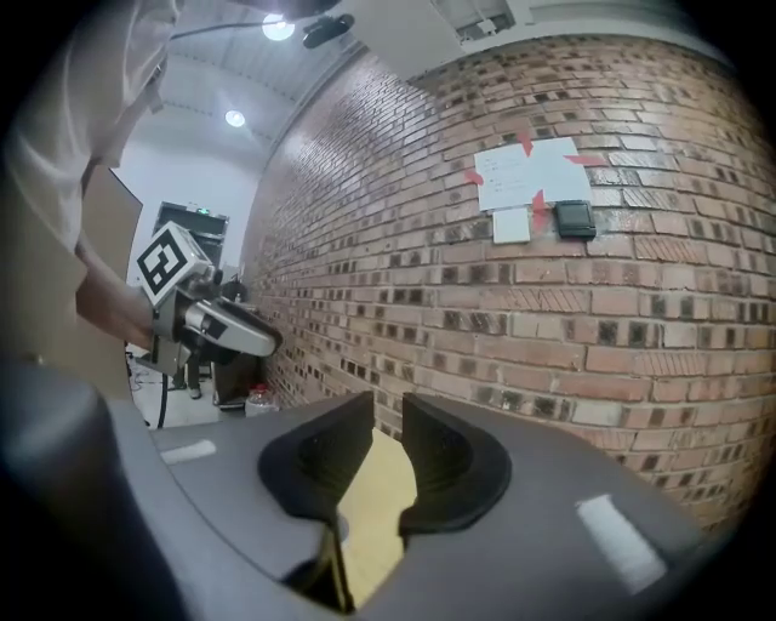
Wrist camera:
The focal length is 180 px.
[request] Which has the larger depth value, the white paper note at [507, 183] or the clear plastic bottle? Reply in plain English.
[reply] That's the clear plastic bottle.
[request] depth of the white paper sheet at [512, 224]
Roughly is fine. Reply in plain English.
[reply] Estimated at 15 in.
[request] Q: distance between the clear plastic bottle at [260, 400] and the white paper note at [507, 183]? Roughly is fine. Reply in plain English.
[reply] Straight line: 72 in.
